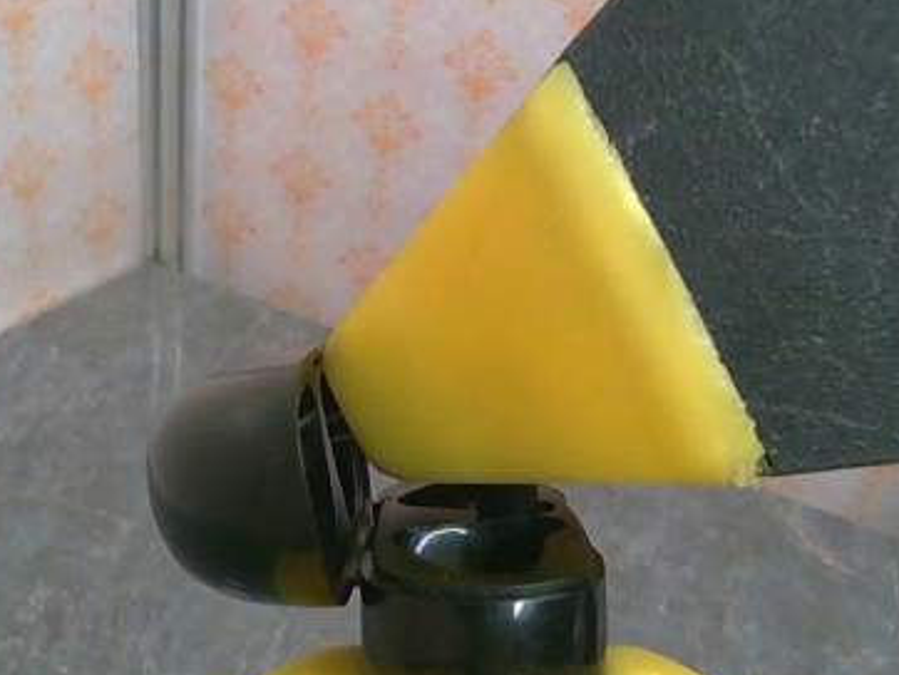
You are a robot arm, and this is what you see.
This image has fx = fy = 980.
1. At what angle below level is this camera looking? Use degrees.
29
